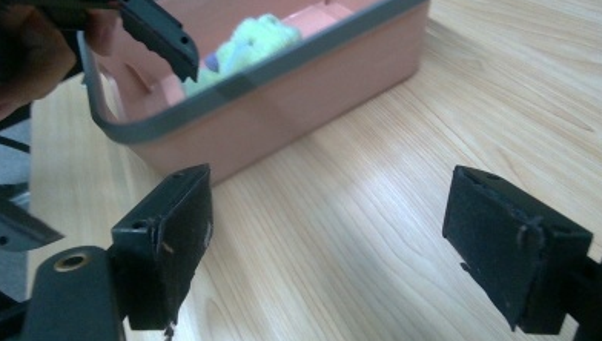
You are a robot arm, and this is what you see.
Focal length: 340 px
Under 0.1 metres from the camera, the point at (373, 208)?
No
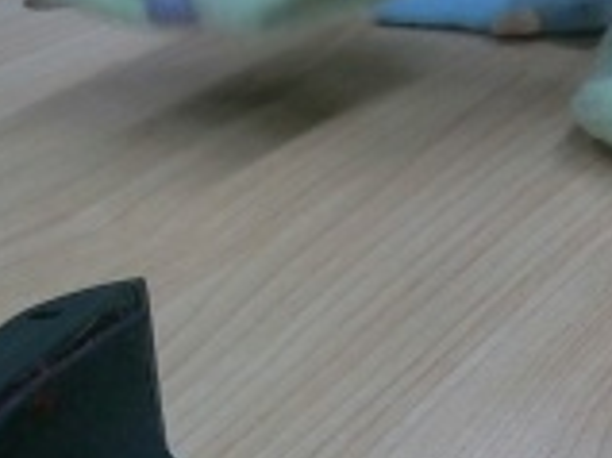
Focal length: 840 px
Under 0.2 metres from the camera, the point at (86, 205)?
No
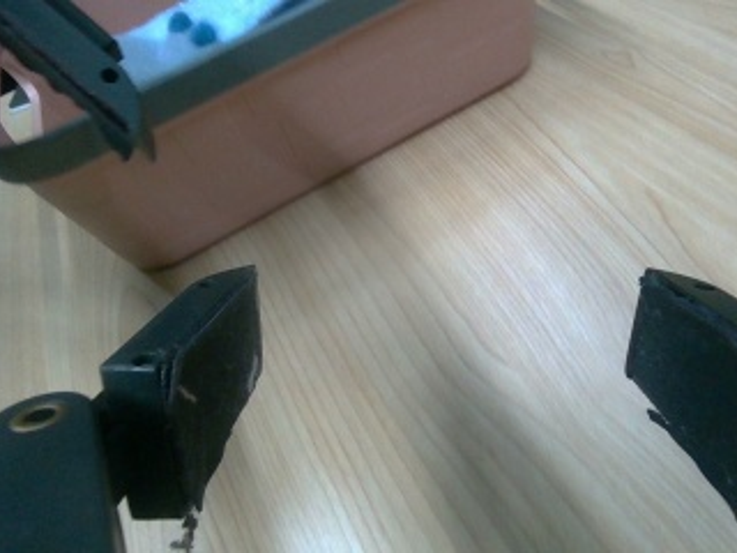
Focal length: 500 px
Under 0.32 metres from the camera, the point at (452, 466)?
Yes
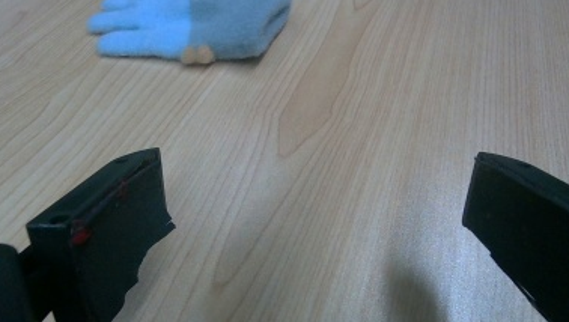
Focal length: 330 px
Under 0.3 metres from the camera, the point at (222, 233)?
Yes
